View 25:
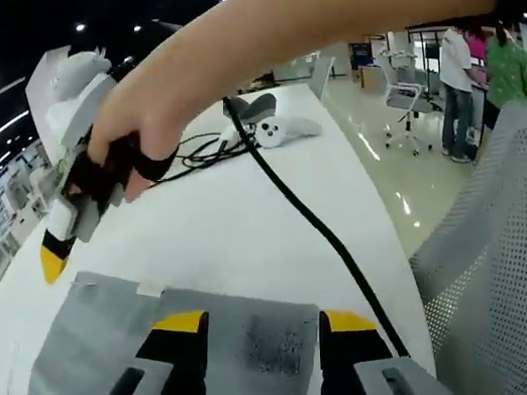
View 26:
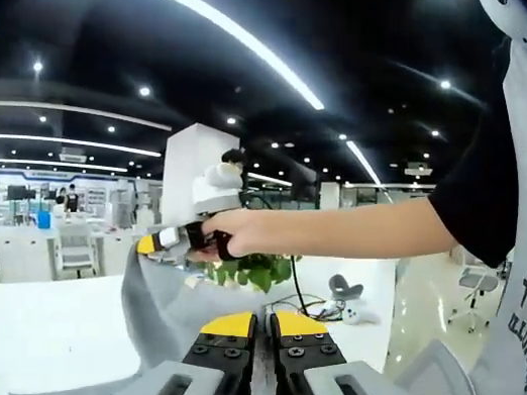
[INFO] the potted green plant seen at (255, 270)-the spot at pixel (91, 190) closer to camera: the potted green plant seen at (255, 270)
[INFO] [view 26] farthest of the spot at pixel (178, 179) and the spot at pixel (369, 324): the spot at pixel (178, 179)
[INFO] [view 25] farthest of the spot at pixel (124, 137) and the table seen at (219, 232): the table seen at (219, 232)
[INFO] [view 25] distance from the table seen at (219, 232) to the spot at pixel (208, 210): 0.05 meters
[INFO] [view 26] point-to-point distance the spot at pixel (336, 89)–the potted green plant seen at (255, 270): 3.07 meters
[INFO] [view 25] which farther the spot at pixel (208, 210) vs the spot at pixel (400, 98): the spot at pixel (400, 98)
